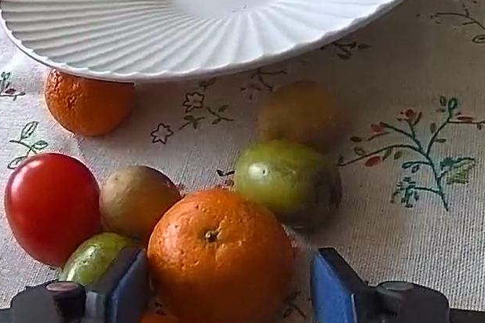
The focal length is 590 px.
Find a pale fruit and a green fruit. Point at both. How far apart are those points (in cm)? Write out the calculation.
Pale fruit: at (137, 196), depth ≈ 18.3 cm
Green fruit: at (290, 179), depth ≈ 17.2 cm
Offset across the image ≈ 4.8 cm
Depth offset = 18.3 − 17.2 = 1.1 cm
Straight-line distance = √(offset across the image² + depth offset²) = √(4.8² + 1.1²) = 4.9 cm
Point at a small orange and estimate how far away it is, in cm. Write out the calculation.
Pixel: (220, 256)
Opposite edges: (152, 231), (287, 293)
Size in pixels = √((287 − 152)² + (293 − 231)²) = 149 px
Actual size ≈ 4.1 cm
Depth = focal length × actual size ÷ size in pixels = 590 × 4.1 ÷ 149 = 16.2 cm
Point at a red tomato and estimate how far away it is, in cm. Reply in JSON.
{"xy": [50, 193], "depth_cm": 18.3}
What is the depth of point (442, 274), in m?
0.160
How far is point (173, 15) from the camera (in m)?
0.256
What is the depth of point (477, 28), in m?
0.218
